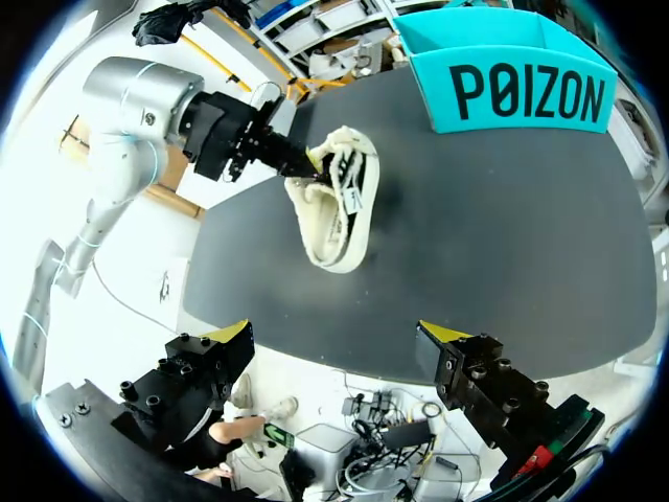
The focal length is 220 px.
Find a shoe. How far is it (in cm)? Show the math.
Pixel: (332, 211)
Endpoints: (286, 190), (372, 205)
Span in the image = √((372 - 286)² + (205 - 190)²) = 87 px
Physical span ≈ 12.9 cm
Depth = focal length × physical span / span in the image = 220 × 12.9 / 87 = 32.6 cm
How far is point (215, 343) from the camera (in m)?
0.072
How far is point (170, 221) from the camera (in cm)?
118.6
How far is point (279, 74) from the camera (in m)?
1.749
